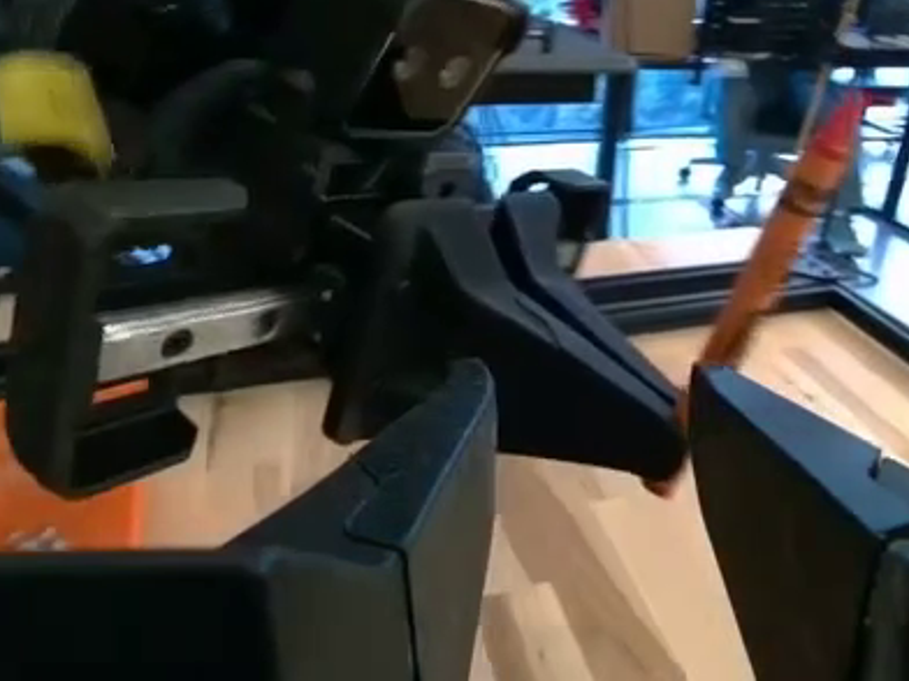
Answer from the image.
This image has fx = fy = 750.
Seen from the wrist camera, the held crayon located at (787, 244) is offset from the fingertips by 39 mm right.
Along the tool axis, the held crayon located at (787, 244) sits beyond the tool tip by 44 mm.
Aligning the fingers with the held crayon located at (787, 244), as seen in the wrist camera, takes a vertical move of 8 mm up.
